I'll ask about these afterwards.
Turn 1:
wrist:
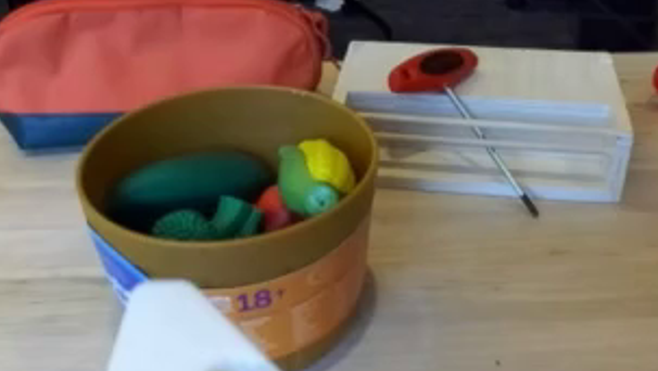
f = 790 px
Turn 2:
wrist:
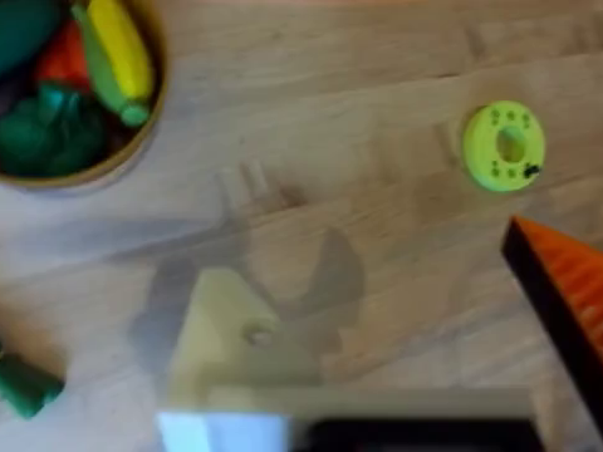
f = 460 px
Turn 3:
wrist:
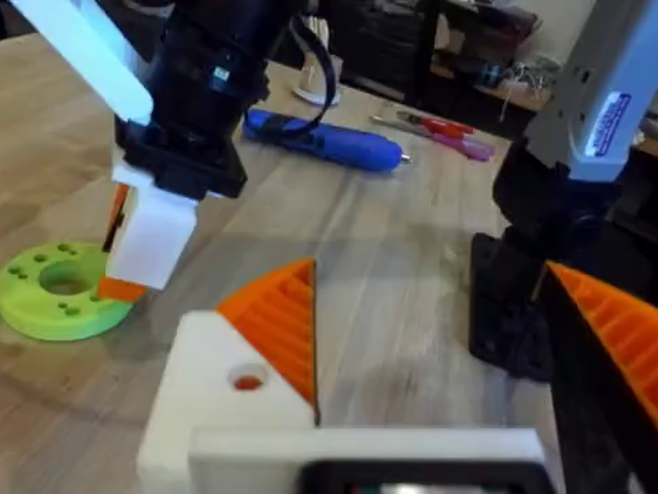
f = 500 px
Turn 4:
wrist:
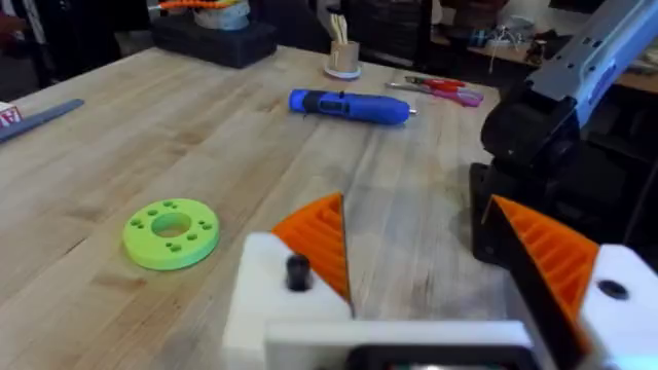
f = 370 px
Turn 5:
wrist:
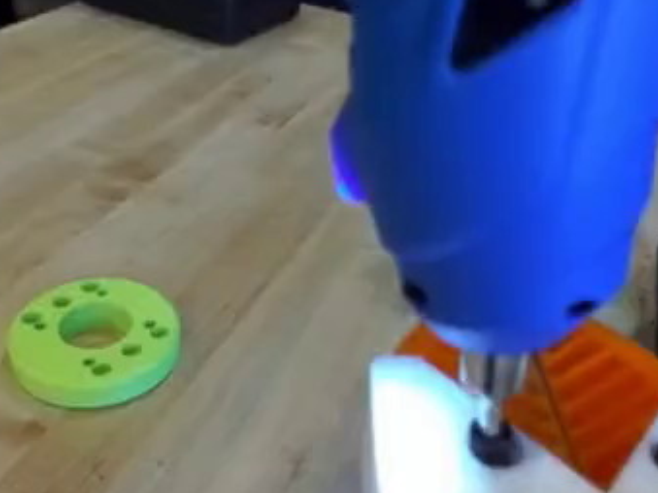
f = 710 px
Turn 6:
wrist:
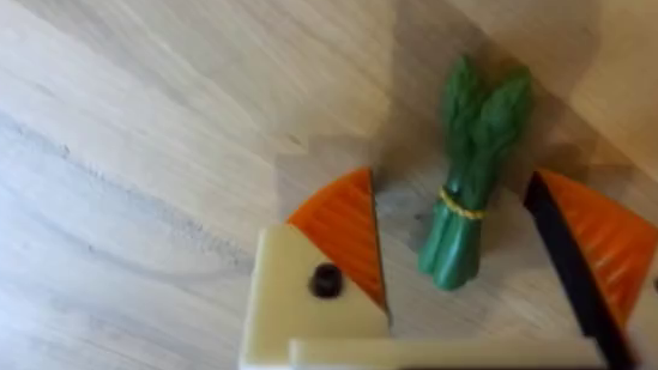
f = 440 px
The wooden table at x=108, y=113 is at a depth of 17 cm.
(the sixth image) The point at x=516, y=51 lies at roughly 15 cm from the camera.
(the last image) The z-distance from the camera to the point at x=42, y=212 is 19 cm.
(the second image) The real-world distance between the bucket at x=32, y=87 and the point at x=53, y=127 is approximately 4 cm.
